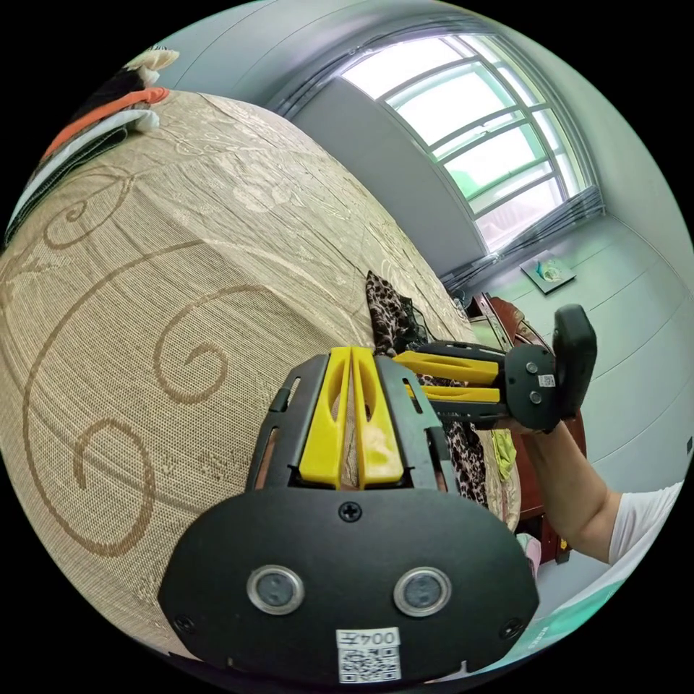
Input: I'd like the distance from the camera to the spot at (311, 238). A rough figure will do.
Output: 0.33m
Input: If you measured from the camera, would the spot at (309, 230) or the spot at (356, 275) be closer?
Output: the spot at (309, 230)
Input: ok so the spot at (214, 342) and the spot at (497, 253), which one is further away from the camera in this shot
Output: the spot at (497, 253)
